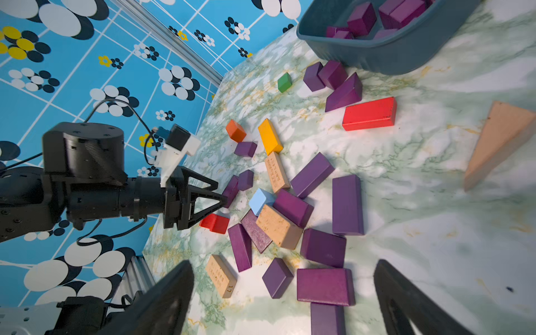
(1) will need to grip the red bar, how wide is it
Use inches.
Solution: approx. 1.3 inches
(2) distance camera the tan wedge
Use inches.
Solution: approx. 5.3 inches
(3) Estimate the camera's range to the red bar. Use inches.
Solution: approx. 9.0 inches
